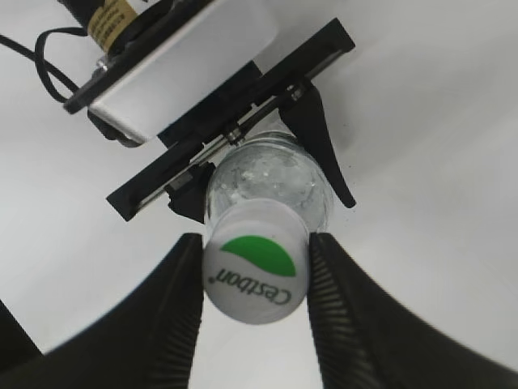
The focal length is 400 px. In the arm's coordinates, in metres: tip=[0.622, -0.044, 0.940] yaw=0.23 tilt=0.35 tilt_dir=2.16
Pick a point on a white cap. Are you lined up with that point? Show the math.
White cap: pixel (256, 274)
Spot straight below the gripper: (257, 263)
Gap right in the image ≈ 0.003 m
Gap up in the image ≈ 0.003 m
Image right, in the arm's axes = (cos(yaw), sin(yaw)) = (cos(0.23), sin(0.23)) = (0.974, 0.228)
Image up, in the arm's axes = (-sin(yaw), cos(yaw)) = (-0.228, 0.974)
Move = gap right · image right + gap up · image up = 0.003 · (0.974, 0.228) + 0.003 · (-0.228, 0.974) = (0.002, 0.004) m
Target = tip + move = (0.622, -0.044) + (0.002, 0.004) = (0.624, -0.040) m
Distance to move = √(0.002² + 0.004²) = 0.004 m
Lined up (within 0.02 m)? 0.004 < 0.02, so yes
